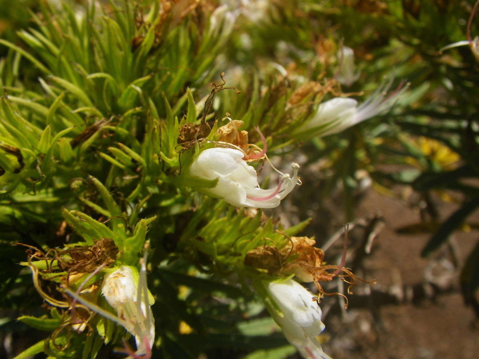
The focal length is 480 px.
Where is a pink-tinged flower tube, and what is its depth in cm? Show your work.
Pixel: (348, 112)
Edges: (294, 134), (406, 87)
Size in pixels = √((406 − 294)² + (134 − 87)²) = 121 px
Real size ≈ 2.5 cm
Distance = focal length × real size ÷ size in pixels = 480 × 2.5 ÷ 121 = 9.9 cm
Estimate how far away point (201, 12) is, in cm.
10.3
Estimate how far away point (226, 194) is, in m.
0.075
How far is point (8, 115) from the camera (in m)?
0.077
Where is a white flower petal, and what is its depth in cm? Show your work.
Pixel: (238, 179)
Edges: (193, 162), (283, 197)
Size in pixels = √((283 − 193)² + (197 − 162)²) = 97 px
Real size ≈ 1.5 cm
Distance = focal length × real size ÷ size in pixels = 480 × 1.5 ÷ 97 = 7.4 cm
